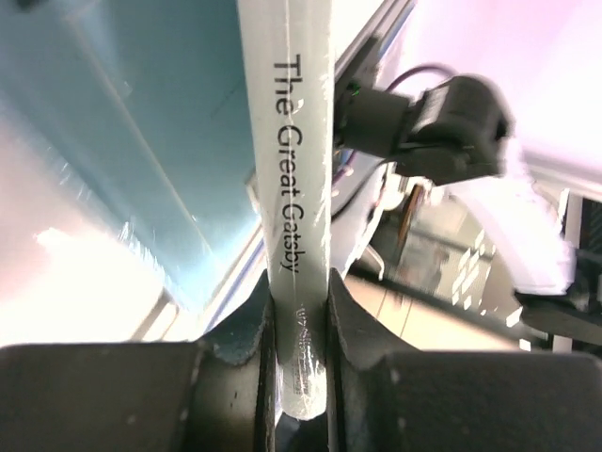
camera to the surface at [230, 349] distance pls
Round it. 3 inches
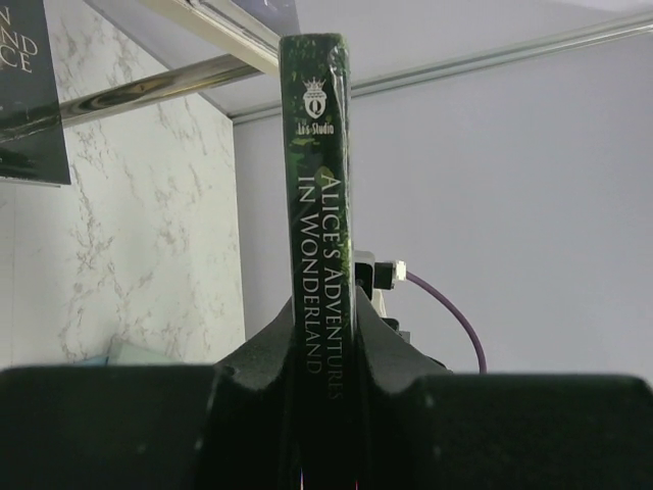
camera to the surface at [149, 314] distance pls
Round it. 25 inches
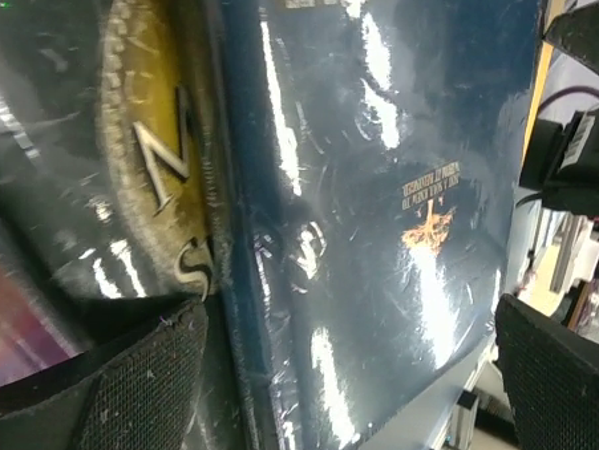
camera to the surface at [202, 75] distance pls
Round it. 5 inches
